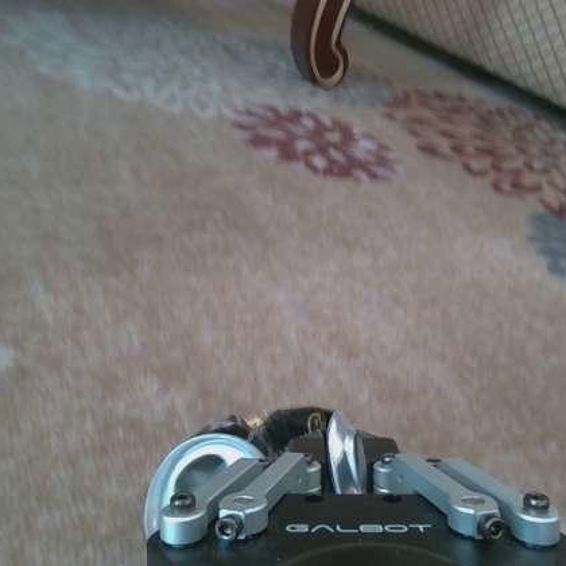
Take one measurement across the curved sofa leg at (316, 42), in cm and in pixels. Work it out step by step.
True size ~ 7.9 cm
Edges: (289, 41), (340, 43)
Size in pixels = sqrt((340 - 289)**2 + (43 - 41)**2) = 51 px
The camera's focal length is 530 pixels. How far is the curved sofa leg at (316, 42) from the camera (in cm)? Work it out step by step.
Distance = focal length * true size / size in pixels = 530 * 7.9 / 51 = 82.1 cm
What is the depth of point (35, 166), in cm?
43.3
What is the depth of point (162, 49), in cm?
77.4
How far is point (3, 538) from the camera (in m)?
0.21
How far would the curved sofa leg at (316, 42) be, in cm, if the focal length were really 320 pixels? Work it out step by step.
Distance = focal length * true size / size in pixels = 320 * 7.9 / 51 = 49.6 cm
